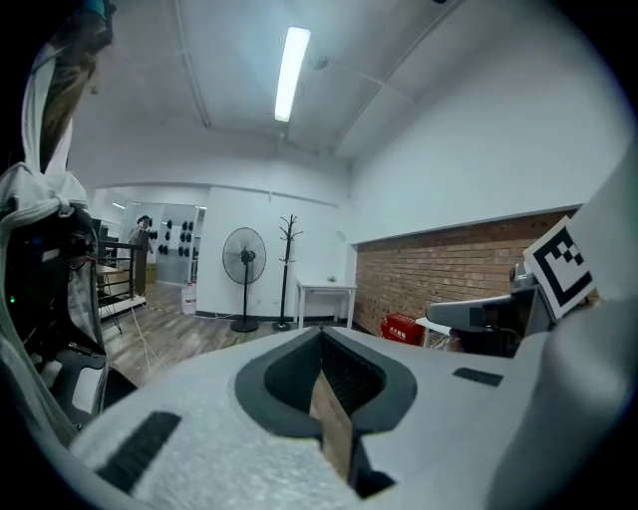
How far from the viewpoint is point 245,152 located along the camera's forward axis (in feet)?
7.40

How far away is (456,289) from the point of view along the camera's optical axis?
1017 millimetres

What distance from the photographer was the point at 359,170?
8.315 feet

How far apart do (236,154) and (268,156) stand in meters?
0.58

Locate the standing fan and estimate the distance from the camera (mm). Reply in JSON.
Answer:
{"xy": [243, 260], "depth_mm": 1983}

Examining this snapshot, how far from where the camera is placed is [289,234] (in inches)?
88.27

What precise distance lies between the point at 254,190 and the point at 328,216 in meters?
1.36

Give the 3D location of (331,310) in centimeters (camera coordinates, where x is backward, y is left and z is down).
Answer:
(-263.8, -24.0, 106.1)

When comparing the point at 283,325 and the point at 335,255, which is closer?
the point at 283,325

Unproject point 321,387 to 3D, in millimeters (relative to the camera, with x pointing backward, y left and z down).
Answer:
(-1000, -26, 1131)

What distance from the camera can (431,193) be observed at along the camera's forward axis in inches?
47.32

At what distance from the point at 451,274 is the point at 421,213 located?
65.3cm

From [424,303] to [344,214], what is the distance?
2013 millimetres

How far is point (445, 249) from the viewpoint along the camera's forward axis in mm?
1170

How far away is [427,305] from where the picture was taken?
4.172 feet

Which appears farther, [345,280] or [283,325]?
[345,280]

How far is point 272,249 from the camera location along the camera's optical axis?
2.35 m

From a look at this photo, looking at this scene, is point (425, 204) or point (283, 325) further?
point (283, 325)

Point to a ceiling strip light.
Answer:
(291,60)

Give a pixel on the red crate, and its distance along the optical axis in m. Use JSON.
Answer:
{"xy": [405, 327], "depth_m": 1.268}
